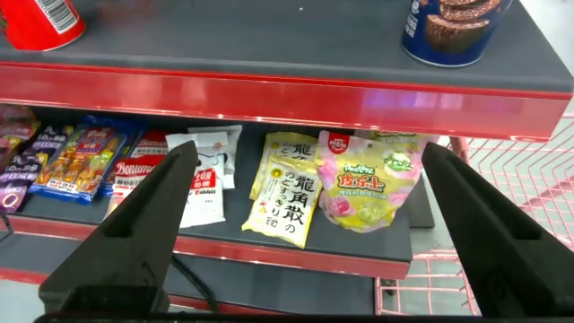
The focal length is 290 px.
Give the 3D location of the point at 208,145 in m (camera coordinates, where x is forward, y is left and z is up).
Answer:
(0.687, 0.180, 0.041)

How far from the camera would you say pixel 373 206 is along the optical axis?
1.781 feet

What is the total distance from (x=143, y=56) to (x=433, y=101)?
252mm

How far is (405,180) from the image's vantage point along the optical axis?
0.48m

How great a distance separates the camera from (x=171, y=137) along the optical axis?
2.237 feet

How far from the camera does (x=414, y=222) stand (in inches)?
42.43

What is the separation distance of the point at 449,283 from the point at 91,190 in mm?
1110

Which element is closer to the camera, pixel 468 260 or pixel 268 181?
pixel 468 260

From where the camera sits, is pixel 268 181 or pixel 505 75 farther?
pixel 268 181

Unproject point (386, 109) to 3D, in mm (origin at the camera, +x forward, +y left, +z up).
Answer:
(244, -83, 44)

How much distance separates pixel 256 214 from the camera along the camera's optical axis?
610 mm

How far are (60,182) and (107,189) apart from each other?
10.5 cm

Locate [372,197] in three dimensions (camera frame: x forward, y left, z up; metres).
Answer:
(0.530, -0.156, -0.062)

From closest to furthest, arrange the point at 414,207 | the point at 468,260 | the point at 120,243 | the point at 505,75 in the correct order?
the point at 120,243
the point at 468,260
the point at 505,75
the point at 414,207

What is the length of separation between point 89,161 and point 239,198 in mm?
380

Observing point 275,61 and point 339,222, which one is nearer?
point 275,61

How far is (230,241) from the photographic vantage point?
23.95 inches

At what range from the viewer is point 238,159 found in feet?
2.37

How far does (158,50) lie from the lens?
26.7 centimetres

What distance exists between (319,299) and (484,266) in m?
0.91

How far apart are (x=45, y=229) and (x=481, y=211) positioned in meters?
0.84

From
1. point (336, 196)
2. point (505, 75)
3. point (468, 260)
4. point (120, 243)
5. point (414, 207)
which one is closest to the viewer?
point (120, 243)

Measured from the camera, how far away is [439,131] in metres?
0.25
